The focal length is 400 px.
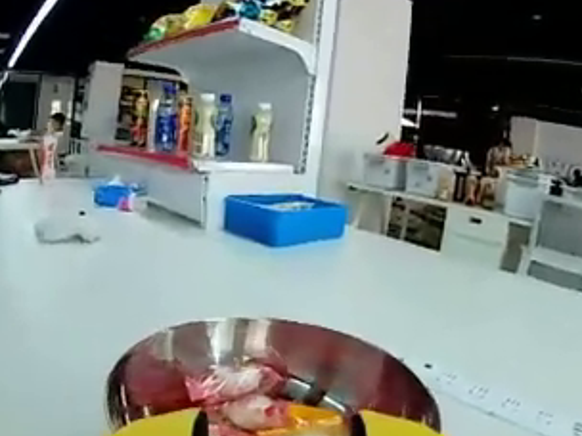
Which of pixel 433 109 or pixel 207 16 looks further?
pixel 433 109

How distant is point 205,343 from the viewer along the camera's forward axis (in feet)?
0.971

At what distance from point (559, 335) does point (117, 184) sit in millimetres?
1171

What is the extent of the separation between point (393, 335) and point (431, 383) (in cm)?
11.8

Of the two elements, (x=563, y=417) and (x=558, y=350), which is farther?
(x=558, y=350)

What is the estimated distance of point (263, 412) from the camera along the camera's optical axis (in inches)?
10.17

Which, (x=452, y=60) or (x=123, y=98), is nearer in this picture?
(x=452, y=60)

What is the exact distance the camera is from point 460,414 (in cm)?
34.2

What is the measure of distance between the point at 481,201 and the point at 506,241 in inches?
13.45

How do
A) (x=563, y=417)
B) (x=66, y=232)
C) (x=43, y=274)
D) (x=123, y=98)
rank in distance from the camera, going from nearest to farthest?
(x=563, y=417) → (x=43, y=274) → (x=66, y=232) → (x=123, y=98)

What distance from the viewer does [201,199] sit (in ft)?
3.197

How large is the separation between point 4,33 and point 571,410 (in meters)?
7.468

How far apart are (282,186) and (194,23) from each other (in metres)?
0.591

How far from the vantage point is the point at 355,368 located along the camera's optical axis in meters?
0.287

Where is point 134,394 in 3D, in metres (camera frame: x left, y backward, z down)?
(0.098, -0.226, 0.113)

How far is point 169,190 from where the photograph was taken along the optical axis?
3.528 feet

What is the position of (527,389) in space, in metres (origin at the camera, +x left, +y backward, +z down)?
(-0.277, -0.381, 0.198)

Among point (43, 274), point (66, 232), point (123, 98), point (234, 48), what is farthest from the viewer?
point (123, 98)

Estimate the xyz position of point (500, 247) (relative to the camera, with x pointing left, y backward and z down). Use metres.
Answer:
(-1.196, -2.083, 0.166)

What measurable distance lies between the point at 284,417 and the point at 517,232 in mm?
2219

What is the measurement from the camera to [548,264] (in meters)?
1.842

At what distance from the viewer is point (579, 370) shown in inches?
16.52

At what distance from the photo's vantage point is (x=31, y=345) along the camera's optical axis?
35.8 cm
